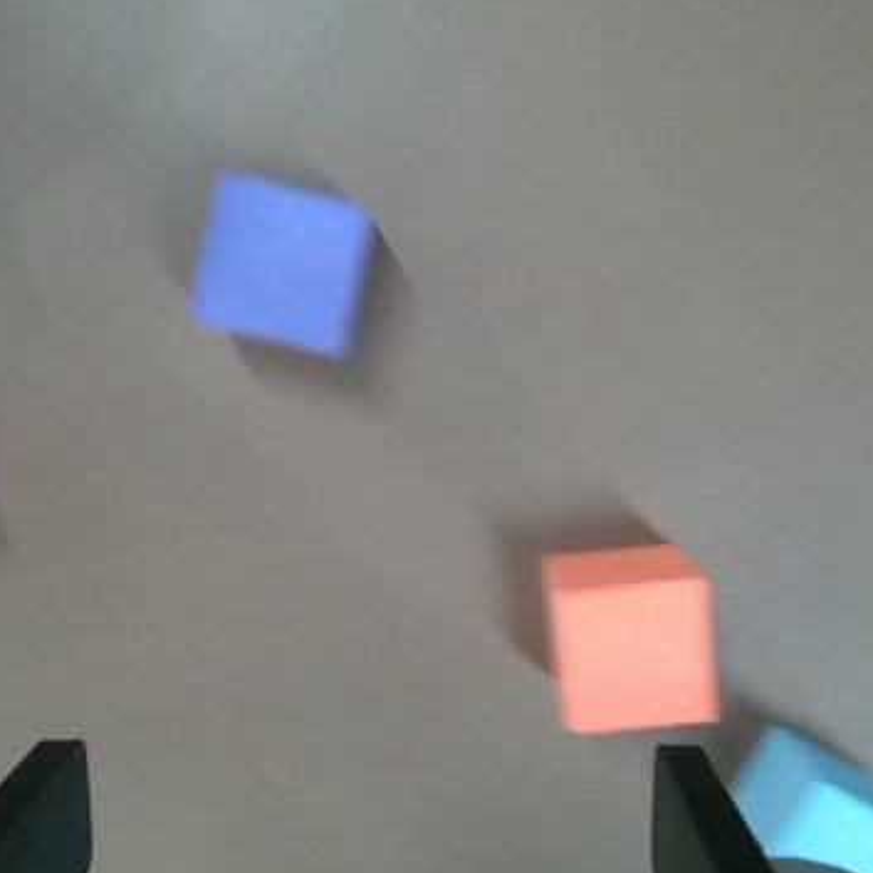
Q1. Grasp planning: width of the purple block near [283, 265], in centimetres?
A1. 6.9 cm or so.

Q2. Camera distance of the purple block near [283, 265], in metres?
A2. About 0.381 m.

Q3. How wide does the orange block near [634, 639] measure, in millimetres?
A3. About 68 mm, judging by the image.

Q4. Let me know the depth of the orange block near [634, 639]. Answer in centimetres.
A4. The orange block near [634, 639] sits about 39.4 cm away.

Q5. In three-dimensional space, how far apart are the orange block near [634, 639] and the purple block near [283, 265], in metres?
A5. I get 0.208 m.

